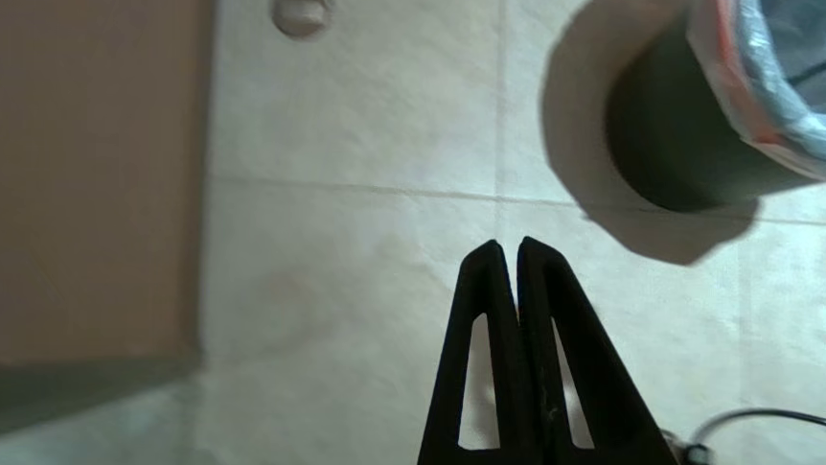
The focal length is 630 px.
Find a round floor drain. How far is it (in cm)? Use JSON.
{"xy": [299, 4], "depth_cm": 66.5}
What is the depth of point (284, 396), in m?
0.634
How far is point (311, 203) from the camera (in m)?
0.652
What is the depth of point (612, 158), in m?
0.731
